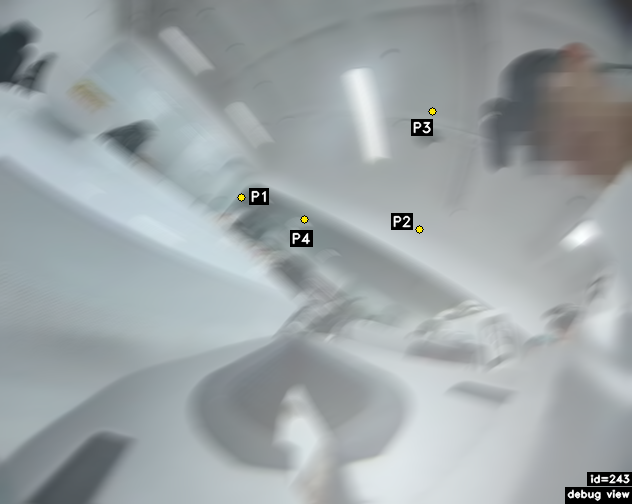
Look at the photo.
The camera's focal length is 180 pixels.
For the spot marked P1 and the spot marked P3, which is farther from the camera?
the spot marked P1

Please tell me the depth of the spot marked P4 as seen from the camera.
4.91 m

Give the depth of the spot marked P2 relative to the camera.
2.84 m

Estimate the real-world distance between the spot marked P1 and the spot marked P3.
5.09 m

